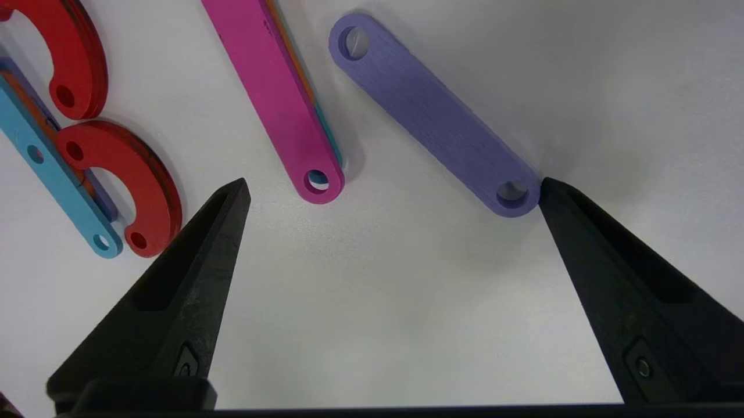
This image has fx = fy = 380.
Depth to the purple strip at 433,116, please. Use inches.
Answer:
I'd estimate 4.8 inches.
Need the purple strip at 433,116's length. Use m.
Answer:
It measures roughly 0.089 metres.
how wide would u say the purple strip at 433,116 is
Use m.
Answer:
Something like 0.019 metres.
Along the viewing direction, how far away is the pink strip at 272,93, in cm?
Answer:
That's 12.9 centimetres.
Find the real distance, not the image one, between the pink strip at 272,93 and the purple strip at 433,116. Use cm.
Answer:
Close to 5.6 centimetres.
